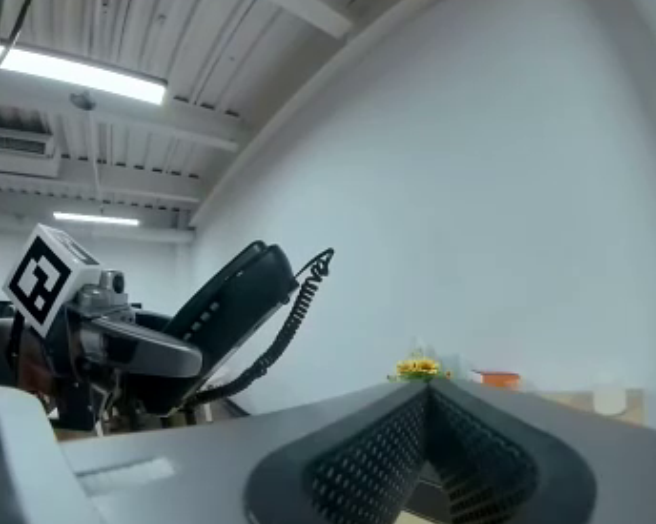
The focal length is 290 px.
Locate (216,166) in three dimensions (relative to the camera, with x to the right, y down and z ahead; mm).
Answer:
(-1301, -1040, 3311)

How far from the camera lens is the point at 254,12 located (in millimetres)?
1476

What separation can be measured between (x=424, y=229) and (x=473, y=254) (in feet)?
0.802

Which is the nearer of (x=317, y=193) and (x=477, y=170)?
(x=477, y=170)

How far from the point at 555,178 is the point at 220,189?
3283mm

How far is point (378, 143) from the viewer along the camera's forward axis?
4.331ft

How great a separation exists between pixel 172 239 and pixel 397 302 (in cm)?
432.6

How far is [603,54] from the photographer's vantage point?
0.492 meters

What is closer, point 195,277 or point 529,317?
point 529,317

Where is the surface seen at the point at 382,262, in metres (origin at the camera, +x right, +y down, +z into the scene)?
(0.237, 0.001, 1.281)

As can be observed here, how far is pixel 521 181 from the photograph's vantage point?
2.503ft

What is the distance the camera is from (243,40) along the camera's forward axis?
5.601 feet

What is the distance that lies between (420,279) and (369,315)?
350 millimetres

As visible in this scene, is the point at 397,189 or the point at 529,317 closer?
the point at 529,317

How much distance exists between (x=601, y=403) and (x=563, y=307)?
0.306m

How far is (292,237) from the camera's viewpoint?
6.367ft

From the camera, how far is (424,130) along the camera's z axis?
1.095 m

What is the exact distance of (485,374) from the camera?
0.769 meters

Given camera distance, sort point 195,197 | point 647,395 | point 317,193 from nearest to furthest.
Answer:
point 647,395
point 317,193
point 195,197

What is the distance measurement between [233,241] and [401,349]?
2.147 m

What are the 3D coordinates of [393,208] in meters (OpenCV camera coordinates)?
(0.279, -0.234, 1.229)

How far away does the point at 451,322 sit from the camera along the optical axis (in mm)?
989

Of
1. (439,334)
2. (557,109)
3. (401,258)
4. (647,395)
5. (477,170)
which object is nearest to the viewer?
(647,395)
